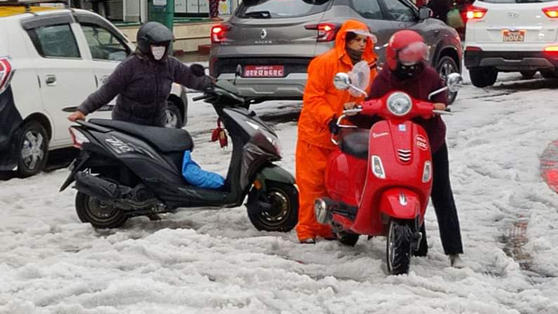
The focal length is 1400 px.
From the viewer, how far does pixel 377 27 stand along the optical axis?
16274 mm

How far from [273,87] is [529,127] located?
114 inches

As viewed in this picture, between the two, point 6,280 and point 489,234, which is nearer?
point 6,280

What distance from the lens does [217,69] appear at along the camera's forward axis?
1609cm

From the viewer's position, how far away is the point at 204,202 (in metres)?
9.76

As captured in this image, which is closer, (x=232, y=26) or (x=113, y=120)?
(x=113, y=120)

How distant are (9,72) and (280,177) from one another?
3.52 m

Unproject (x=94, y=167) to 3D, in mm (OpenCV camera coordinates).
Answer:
(-1308, 77, 9924)

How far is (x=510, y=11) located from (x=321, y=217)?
11.7 m

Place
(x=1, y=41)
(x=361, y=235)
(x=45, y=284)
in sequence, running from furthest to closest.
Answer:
(x=1, y=41) → (x=361, y=235) → (x=45, y=284)

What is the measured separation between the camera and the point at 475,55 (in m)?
20.3

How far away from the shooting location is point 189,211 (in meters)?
10.7

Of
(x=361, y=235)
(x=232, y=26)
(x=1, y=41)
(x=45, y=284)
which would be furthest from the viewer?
(x=232, y=26)

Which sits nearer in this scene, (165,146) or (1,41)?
(165,146)

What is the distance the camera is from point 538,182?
11984 millimetres

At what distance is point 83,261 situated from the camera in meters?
8.66

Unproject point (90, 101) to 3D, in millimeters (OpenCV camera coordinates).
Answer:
(-1338, -395, 9918)

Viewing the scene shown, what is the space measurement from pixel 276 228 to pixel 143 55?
1638 mm

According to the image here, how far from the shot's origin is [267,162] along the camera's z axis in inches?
382

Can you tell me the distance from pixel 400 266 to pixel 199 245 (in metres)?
1.53

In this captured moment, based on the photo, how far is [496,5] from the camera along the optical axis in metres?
20.1

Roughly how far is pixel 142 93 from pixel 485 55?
35.5 feet

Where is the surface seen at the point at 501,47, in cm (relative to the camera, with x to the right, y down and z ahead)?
(318, -156, 2003)
